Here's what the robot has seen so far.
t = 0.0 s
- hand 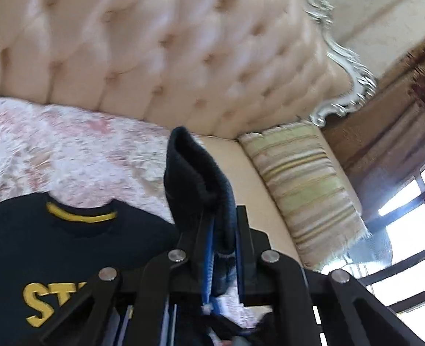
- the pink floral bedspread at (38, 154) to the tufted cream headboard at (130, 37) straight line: 10.8 in
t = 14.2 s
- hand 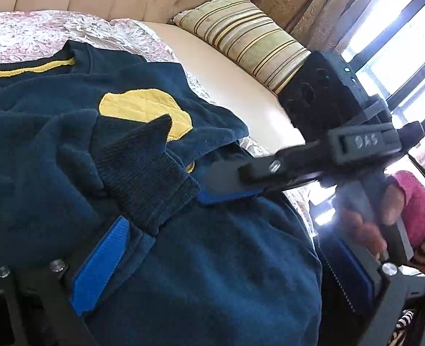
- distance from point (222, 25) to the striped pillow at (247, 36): 3.4 in
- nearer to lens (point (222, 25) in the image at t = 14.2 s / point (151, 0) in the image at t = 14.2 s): Point (151, 0) in the image at t = 14.2 s
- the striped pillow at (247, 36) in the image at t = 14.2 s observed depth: 22.9 in
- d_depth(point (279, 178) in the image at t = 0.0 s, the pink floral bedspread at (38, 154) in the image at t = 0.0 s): 16.8 in
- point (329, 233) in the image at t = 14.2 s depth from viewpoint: 3.9 in
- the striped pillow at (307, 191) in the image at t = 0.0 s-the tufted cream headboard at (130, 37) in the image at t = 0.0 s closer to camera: The tufted cream headboard
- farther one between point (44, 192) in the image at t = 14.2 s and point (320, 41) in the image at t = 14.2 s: Point (320, 41) in the image at t = 14.2 s
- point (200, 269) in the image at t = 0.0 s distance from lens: 2.9 in
